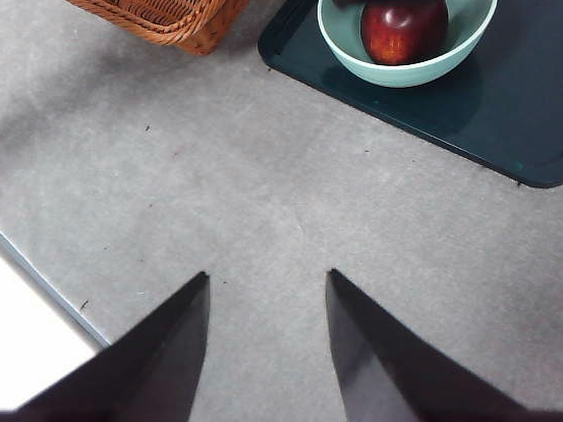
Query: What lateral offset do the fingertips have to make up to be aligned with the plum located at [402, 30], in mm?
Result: right by 93 millimetres
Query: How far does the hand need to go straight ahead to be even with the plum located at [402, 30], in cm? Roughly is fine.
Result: ~23 centimetres
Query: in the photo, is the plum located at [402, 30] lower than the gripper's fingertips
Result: no
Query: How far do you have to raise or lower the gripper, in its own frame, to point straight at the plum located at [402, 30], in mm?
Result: up by 51 millimetres
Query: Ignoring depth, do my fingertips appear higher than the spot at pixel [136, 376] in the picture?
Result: yes
